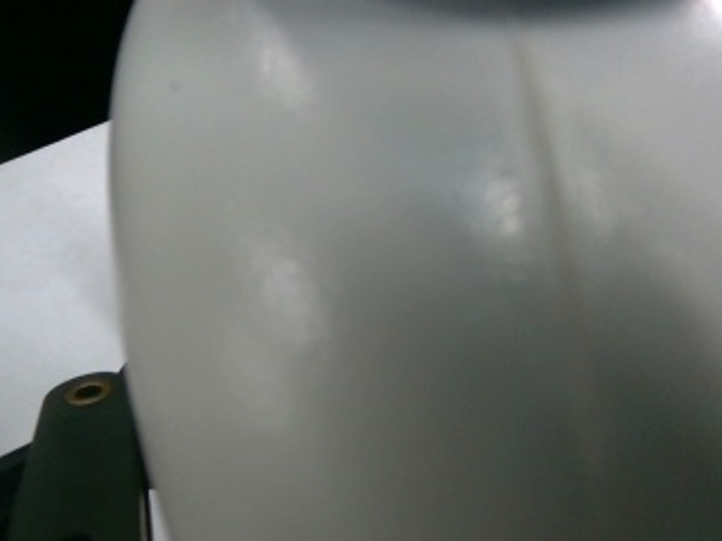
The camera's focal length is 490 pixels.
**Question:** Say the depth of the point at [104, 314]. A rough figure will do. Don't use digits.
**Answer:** Thirty-four centimetres.

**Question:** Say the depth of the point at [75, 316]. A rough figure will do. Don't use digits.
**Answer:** Thirty-four centimetres.

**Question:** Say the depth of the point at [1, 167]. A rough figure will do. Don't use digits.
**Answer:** Forty-three centimetres.

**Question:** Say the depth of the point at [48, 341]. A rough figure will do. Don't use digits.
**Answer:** Thirty-two centimetres.

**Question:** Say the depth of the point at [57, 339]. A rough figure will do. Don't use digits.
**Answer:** Thirty-two centimetres.

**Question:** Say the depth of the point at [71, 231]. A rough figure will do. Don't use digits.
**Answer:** Thirty-nine centimetres.

